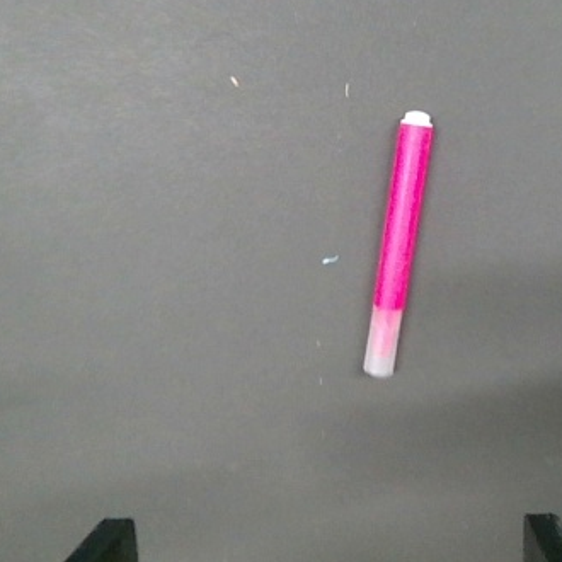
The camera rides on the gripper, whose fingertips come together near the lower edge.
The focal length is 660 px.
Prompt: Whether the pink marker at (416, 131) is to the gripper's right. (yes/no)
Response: Yes

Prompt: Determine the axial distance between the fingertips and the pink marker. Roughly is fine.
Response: Around 0.17 m

